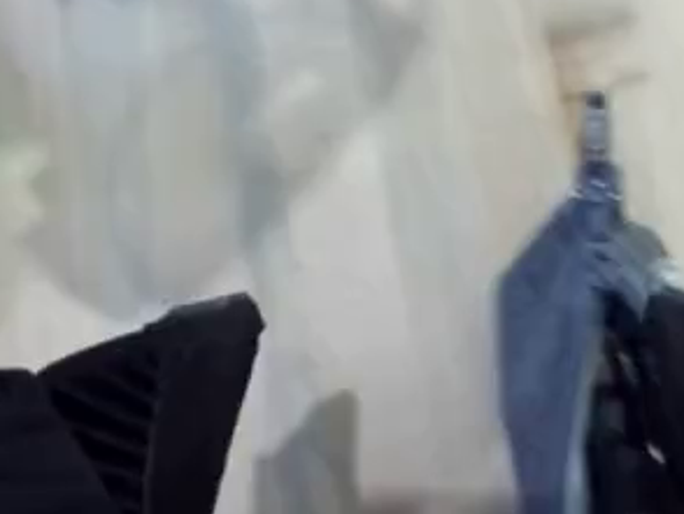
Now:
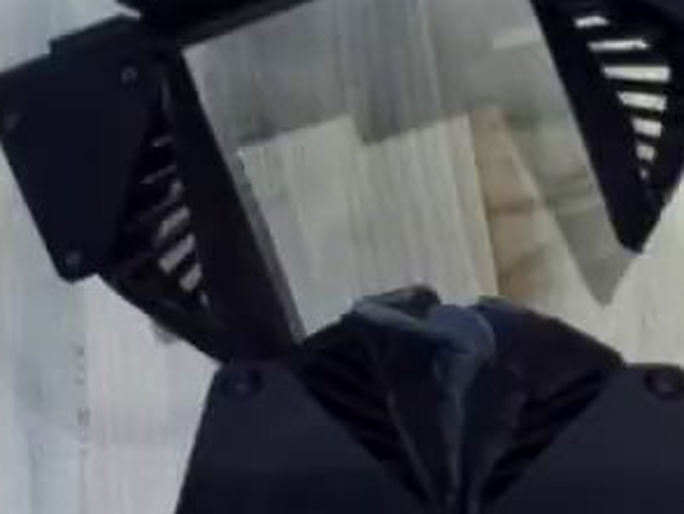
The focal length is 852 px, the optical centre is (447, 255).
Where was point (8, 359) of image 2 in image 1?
[242, 230]
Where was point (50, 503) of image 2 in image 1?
[286, 322]
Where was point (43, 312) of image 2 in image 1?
[261, 197]
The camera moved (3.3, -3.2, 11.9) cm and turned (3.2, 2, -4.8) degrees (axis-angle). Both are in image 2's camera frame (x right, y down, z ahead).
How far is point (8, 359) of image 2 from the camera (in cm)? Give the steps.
In image 1: (242, 230)
Lens distortion: small
With the camera's turn undone = (242, 230) rotated by (-3.2, -2, 4.8) degrees = (211, 259)
Parallax in x = 211 - 8 = 203 px
Pixels from centre = 211 - 447 = -236 px
Depth = (focal length * move right - pixels from centre * move ahead) / parallax = (852 * 3.3 - (-236) * 11.9) / 203 = (2811.6 - (-2808.4)) / 203 = 5620 / 203 = 27.7 cm
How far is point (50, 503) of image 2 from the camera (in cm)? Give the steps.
In image 1: (286, 322)
Lens distortion: small
With the camera's turn undone = (286, 322) rotated by (-3.2, -2, 4.8) degrees = (247, 356)
Parallax in x = 247 - 50 = 197 px
Pixels from centre = 247 - 447 = -200 px
Depth = (focal length * move right - pixels from centre * move ahead) / parallax = (852 * 3.3 - (-200) * 11.9) / 197 = (2811.6 - (-2380)) / 197 = 5191.6 / 197 = 26.4 cm
